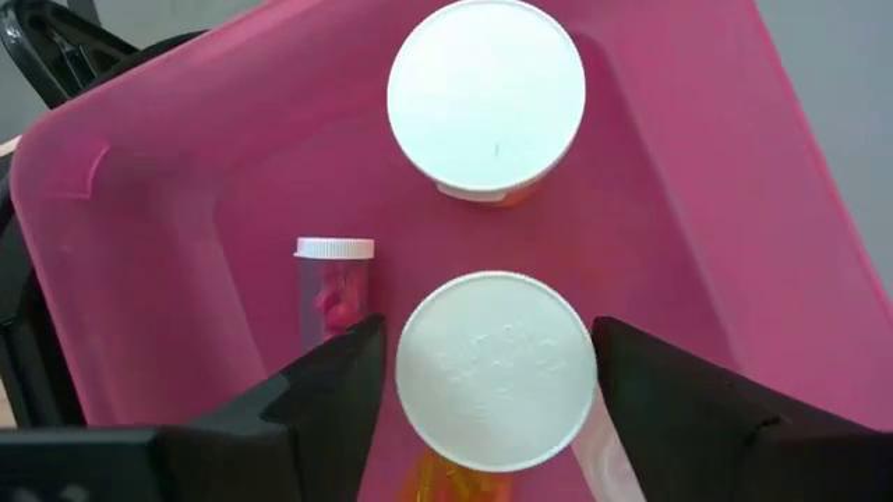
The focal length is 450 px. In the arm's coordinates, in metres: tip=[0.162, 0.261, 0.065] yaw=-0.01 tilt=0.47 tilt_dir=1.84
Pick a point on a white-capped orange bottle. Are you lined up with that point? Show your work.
White-capped orange bottle: pixel (497, 370)
Spot straight below the gripper: (492, 334)
Error right in the picture: about 0.002 m
Error up in the picture: about -0.006 m
Picture right, in the arm's axes = (cos(yaw), sin(yaw)) = (cos(-0.01), sin(-0.01)) = (1.000, -0.010)
Picture up, in the arm's axes = (-sin(yaw), cos(yaw)) = (0.010, 1.000)
Move = error right * picture right + error up * picture up = 0.002 * (1.000, -0.010) + (-0.006) * (0.010, 1.000) = (0.002, -0.006) m
Target = tip + move = (0.162, 0.261) + (0.002, -0.006) = (0.164, 0.255) m
Distance to move = sqrt(0.002^2 + (-0.006)^2) = 0.006 m
Lined up (within 0.02 m)? 0.006 < 0.02, so yes
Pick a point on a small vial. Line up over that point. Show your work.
Small vial: pixel (332, 285)
Spot straight below the gripper: (492, 334)
Error right in the picture: about -0.058 m
Error up in the picture: about 0.014 m
Picture right, in the arm's axes = (cos(yaw), sin(yaw)) = (cos(-0.01), sin(-0.01)) = (1.000, -0.010)
Picture up, in the arm's axes = (-sin(yaw), cos(yaw)) = (0.010, 1.000)
Move = error right * picture right + error up * picture up = -0.058 * (1.000, -0.010) + 0.014 * (0.010, 1.000) = (-0.058, 0.015) m
Target = tip + move = (0.162, 0.261) + (-0.058, 0.015) = (0.104, 0.276) m
Distance to move = sqrt((-0.058)^2 + 0.015^2) = 0.060 m
Lined up before the move (within 0.02 m)? 0.060 >= 0.02, so no
